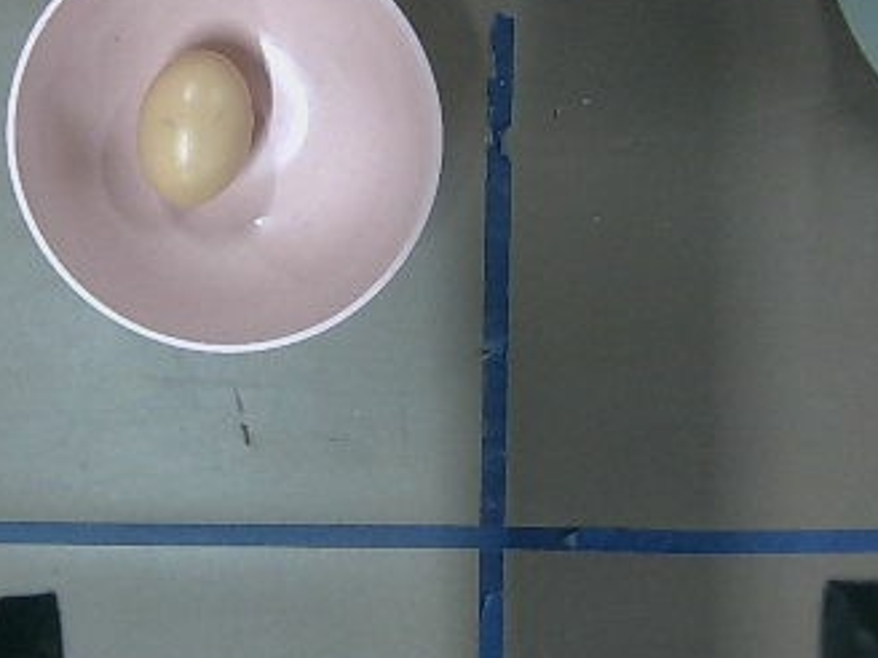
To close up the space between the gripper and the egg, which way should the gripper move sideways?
left
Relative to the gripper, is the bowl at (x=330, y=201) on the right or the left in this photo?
left
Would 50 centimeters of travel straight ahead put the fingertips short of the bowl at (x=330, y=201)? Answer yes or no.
No.
